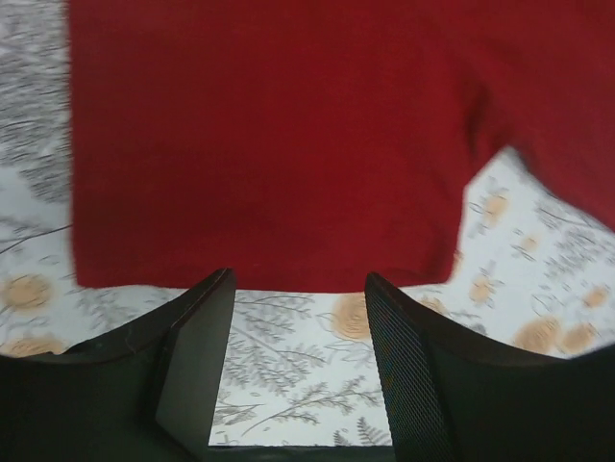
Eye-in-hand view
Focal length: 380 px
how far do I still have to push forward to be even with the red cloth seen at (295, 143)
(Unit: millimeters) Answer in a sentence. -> Measured along the approach axis, the fingertips are short of the red cloth seen at (295, 143) by 61 mm.
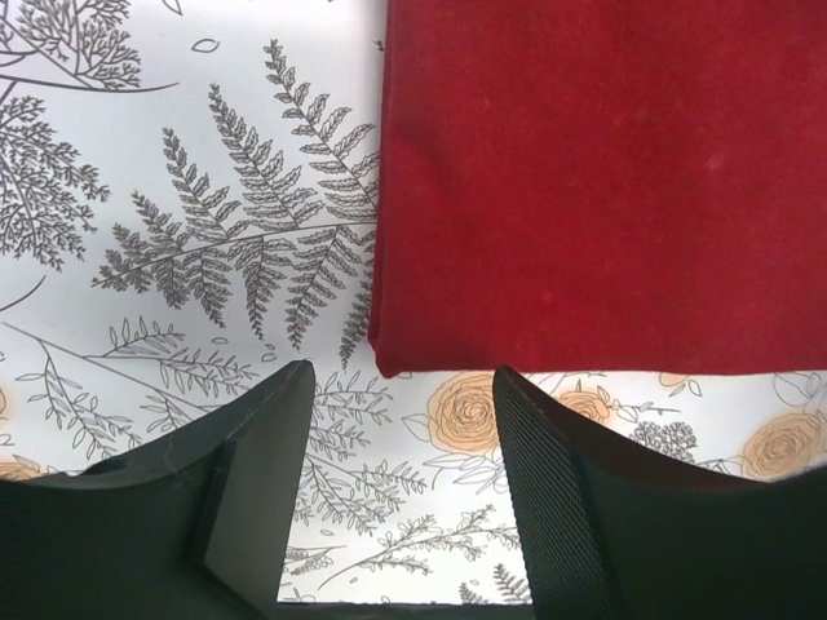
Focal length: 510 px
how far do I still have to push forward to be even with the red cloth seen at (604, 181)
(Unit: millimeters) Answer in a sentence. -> Measured along the approach axis, the fingertips are short of the red cloth seen at (604, 181) by 43 mm.
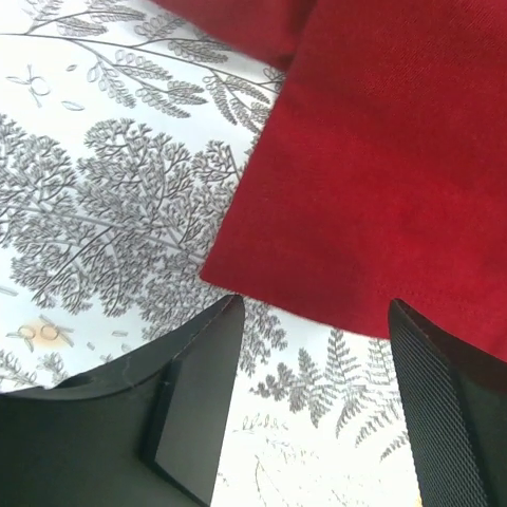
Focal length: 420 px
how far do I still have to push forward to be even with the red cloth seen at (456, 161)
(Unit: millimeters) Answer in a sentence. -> Measured along the approach axis, the fingertips are short of the red cloth seen at (456, 161) by 36 mm.
